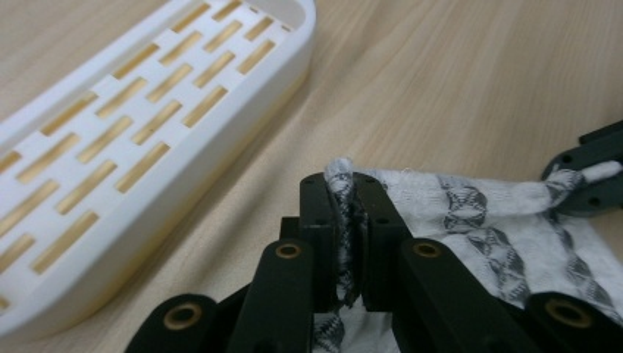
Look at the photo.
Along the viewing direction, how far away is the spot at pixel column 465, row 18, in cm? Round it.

I'd estimate 17 centimetres.

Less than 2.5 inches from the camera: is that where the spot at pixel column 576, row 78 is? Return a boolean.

False

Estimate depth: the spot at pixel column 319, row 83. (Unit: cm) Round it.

The depth is 15 centimetres.

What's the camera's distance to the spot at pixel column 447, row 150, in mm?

Roughly 137 millimetres.

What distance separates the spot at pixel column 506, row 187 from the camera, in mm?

About 101 millimetres from the camera.

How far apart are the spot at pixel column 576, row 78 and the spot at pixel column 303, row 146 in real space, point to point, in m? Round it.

Best guess: 0.15 metres.

